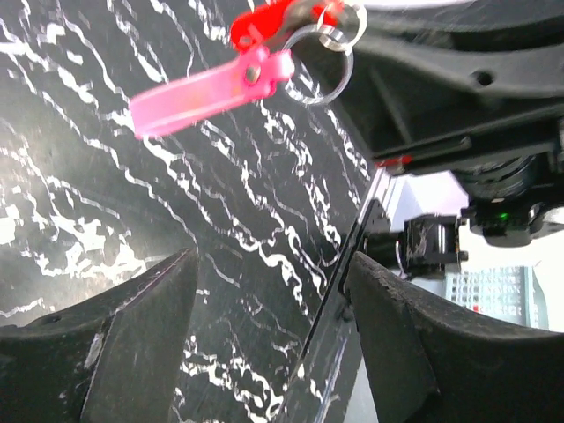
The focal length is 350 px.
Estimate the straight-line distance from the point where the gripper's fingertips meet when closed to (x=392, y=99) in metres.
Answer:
0.094

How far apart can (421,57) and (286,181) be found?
304mm

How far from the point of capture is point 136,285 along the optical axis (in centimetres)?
10.0

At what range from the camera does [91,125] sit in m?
0.271

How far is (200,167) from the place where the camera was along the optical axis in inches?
13.57

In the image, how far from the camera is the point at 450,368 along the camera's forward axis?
62mm

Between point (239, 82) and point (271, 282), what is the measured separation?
0.289 meters

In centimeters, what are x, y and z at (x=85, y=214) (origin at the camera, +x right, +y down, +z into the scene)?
(-14.3, 0.1, 26.0)

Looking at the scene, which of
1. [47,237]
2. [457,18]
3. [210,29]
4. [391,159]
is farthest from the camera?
[210,29]

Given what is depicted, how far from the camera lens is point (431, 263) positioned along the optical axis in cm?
44.9

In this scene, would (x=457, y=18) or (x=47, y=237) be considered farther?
(x=47, y=237)

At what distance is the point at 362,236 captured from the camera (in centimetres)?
55.4

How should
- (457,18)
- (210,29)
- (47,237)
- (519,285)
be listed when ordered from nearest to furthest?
1. (457,18)
2. (47,237)
3. (210,29)
4. (519,285)

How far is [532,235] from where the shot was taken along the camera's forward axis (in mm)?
287

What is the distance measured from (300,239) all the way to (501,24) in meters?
0.327

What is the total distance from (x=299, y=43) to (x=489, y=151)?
0.354 ft

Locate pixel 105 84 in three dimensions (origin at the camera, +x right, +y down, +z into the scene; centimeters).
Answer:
(-14.1, -10.7, 28.4)

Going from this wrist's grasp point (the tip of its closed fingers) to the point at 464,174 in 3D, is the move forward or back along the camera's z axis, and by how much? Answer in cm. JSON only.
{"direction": "forward", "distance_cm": 7.1}

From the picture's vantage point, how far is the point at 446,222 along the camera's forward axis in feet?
1.492

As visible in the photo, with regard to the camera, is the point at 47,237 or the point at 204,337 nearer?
the point at 47,237

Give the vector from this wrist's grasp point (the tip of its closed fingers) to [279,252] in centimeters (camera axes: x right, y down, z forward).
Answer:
(0.7, 2.7, 26.5)

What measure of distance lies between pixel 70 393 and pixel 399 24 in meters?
0.167

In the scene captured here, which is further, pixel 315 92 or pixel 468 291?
pixel 468 291

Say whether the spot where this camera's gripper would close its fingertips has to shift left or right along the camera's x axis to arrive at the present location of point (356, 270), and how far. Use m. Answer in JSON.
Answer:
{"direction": "right", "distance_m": 0.033}

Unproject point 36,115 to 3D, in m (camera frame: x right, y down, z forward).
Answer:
(-0.171, -0.070, 0.244)

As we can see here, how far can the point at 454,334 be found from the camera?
62 mm

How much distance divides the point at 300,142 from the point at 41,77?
12.02 inches
